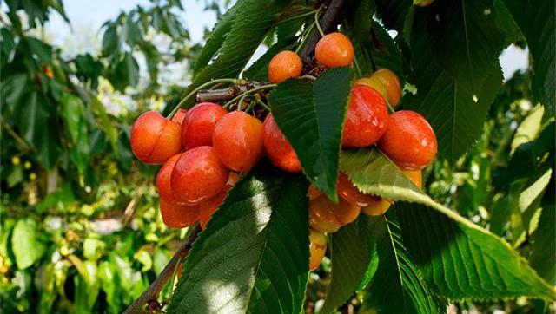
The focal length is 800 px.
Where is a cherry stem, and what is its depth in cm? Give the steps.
Position in the image: (201, 88)
Opposite edges: (166, 117), (242, 80)
Size in the image = sqrt((242 - 166)^2 + (117 - 80)^2) = 85 px
Physical size ≈ 3.7 cm
Distance from the camera = focal length * physical size / size in the image = 800 * 3.7 / 85 = 34.8 cm
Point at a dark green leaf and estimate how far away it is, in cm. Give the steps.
Position in the image: (314, 123)
Opposite edges: (310, 83), (329, 198)
Size in the image = sqrt((329 - 310)^2 + (198 - 83)^2) = 117 px
Physical size ≈ 3.9 cm
Distance from the camera = focal length * physical size / size in the image = 800 * 3.9 / 117 = 26.7 cm
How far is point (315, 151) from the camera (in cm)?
25.7
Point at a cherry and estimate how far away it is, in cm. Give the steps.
Position in the image: (364, 117)
Opposite edges: (358, 147), (371, 88)
Size in the image = sqrt((371 - 358)^2 + (147 - 88)^2) = 60 px
Physical size ≈ 2.1 cm
Distance from the camera = focal length * physical size / size in the image = 800 * 2.1 / 60 = 28.0 cm
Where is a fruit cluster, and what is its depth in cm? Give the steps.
Position in the image: (248, 140)
Opposite edges: (142, 160), (428, 124)
Size in the image = sqrt((428 - 142)^2 + (160 - 124)^2) = 288 px
Physical size ≈ 10.6 cm
Distance from the camera = focal length * physical size / size in the image = 800 * 10.6 / 288 = 29.4 cm
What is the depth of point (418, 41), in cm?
37.6
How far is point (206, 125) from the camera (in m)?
0.309
